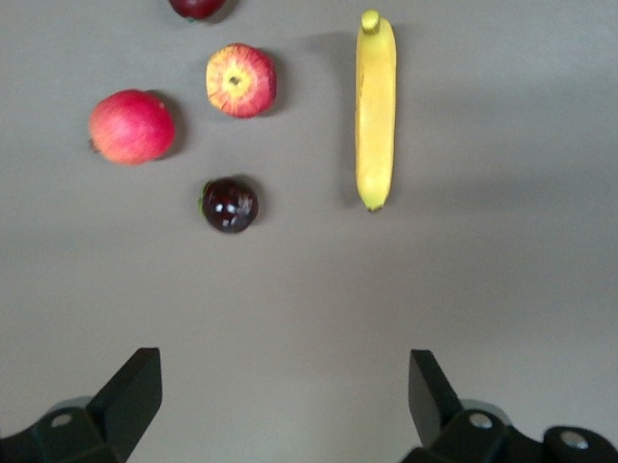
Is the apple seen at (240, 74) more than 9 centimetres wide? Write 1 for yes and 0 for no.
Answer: 0
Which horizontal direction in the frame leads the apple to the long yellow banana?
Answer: Right
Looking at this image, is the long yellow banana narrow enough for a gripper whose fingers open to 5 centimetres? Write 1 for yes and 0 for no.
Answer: 1
